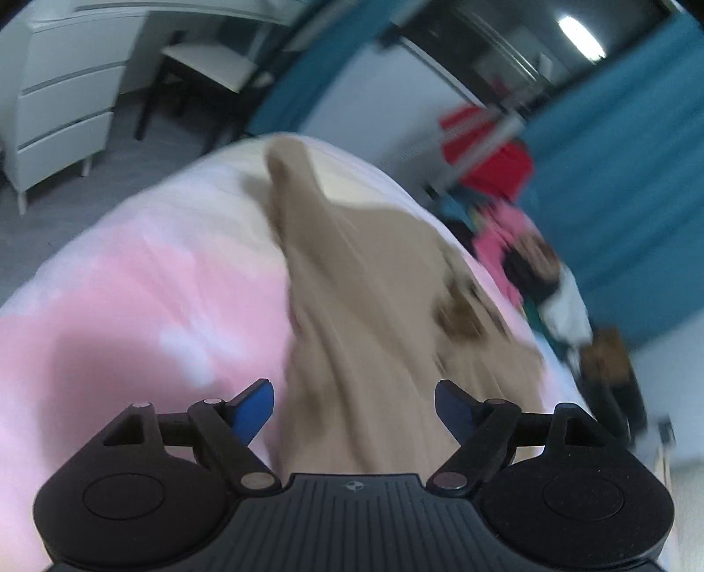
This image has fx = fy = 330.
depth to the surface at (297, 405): 21.7 centimeters.
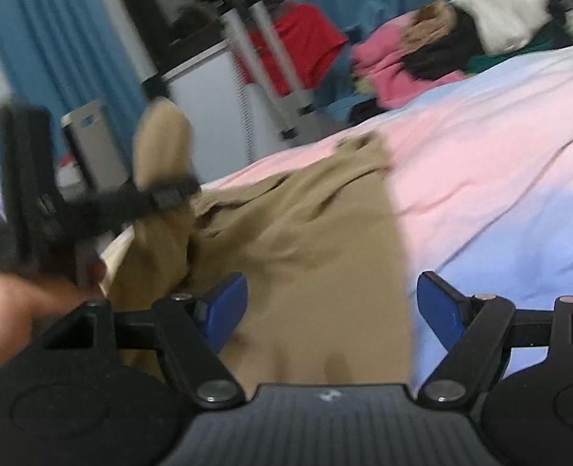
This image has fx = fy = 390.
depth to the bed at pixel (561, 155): 28.5 centimeters.
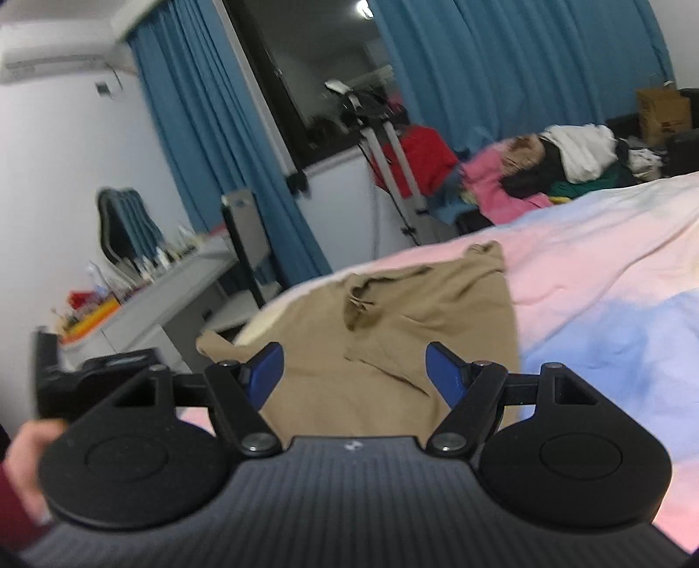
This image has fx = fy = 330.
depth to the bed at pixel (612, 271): 32.7 centimeters.
